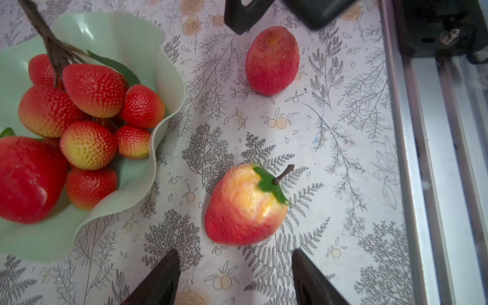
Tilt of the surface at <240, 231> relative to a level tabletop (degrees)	37
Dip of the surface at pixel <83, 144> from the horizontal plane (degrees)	37
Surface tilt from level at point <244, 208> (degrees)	12
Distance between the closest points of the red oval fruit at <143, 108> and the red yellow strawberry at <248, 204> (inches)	3
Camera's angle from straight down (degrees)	18
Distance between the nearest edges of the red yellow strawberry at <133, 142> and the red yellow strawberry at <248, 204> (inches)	3
